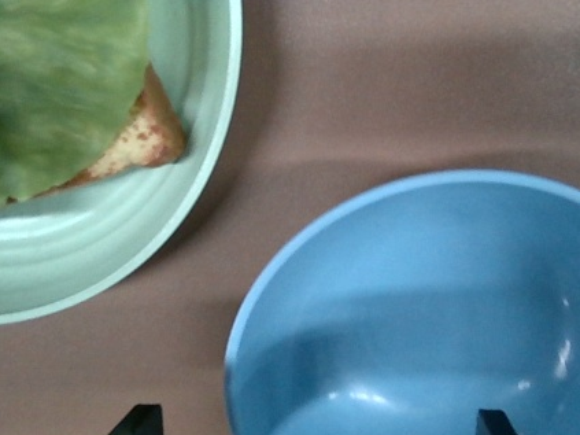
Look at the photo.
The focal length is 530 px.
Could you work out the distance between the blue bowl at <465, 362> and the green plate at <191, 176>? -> 120 mm.
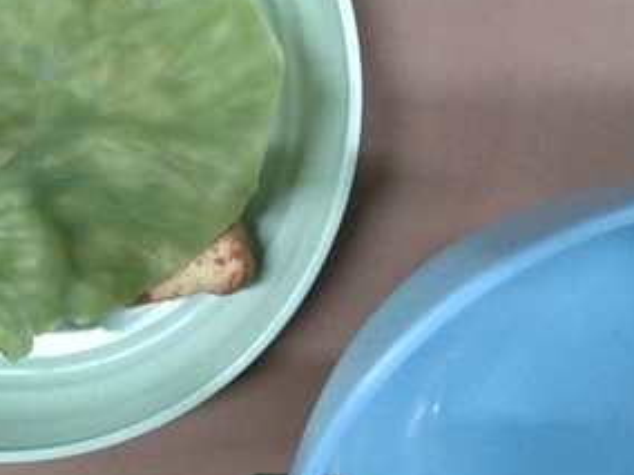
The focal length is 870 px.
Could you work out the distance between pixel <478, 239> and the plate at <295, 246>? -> 94 mm.
